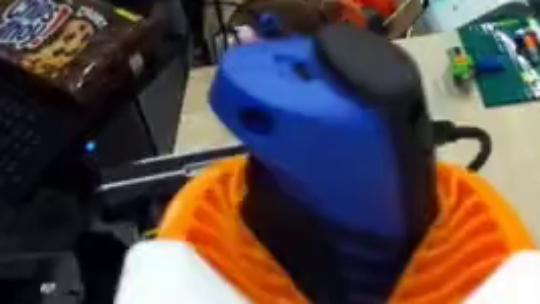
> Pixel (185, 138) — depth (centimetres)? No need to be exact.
It's about 84 cm away.
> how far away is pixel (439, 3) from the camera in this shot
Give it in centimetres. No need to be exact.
Estimated at 103 cm.
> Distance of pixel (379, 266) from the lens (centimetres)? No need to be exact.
I'd say 16 cm.
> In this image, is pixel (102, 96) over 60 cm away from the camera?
Yes.
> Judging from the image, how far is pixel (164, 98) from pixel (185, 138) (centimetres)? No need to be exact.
Straight line: 89 cm.
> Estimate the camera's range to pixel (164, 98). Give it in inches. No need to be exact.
About 68 in.
